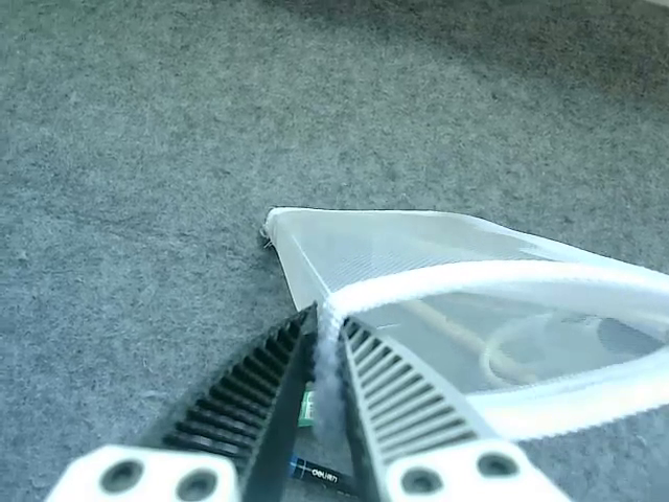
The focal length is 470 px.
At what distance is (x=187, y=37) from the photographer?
1.131 feet

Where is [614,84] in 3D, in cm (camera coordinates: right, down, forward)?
(21.8, -13.1, 37.1)

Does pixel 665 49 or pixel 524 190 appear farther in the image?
pixel 665 49

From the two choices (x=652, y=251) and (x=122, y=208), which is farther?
(x=652, y=251)

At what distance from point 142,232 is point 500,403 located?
253 mm

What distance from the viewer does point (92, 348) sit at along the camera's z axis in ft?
0.936

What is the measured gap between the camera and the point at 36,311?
28.7 centimetres

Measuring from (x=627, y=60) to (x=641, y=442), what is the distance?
0.289 metres

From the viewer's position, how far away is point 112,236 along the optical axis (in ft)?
0.994

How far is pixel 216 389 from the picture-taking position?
97mm

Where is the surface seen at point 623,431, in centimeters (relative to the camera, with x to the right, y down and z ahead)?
(18.4, 11.5, 30.3)

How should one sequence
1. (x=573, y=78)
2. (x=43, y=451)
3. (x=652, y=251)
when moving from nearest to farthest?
(x=43, y=451)
(x=652, y=251)
(x=573, y=78)

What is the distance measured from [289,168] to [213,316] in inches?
4.39

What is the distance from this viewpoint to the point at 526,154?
0.347m

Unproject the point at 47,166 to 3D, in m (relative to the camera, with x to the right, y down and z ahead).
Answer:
(-0.189, -0.055, 0.311)

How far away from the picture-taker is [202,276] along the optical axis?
0.991ft

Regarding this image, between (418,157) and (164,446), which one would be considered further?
(418,157)

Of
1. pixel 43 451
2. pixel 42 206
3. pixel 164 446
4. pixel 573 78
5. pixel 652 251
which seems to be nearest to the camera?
pixel 164 446

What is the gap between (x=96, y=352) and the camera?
28.5cm

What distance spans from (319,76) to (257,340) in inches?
10.75

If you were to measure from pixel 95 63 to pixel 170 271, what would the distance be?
6.36 inches

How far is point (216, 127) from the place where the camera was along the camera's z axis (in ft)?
1.080

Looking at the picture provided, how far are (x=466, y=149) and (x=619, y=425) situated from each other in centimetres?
20.9
